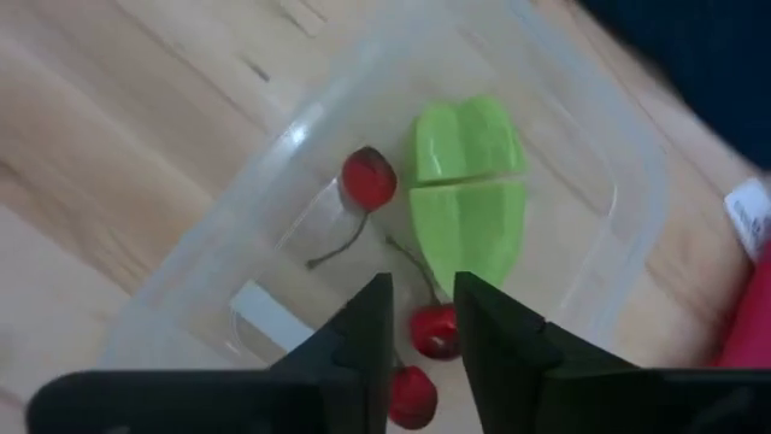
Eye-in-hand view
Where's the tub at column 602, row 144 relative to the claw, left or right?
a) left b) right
b
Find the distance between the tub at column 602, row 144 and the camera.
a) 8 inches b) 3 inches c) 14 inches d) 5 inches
a
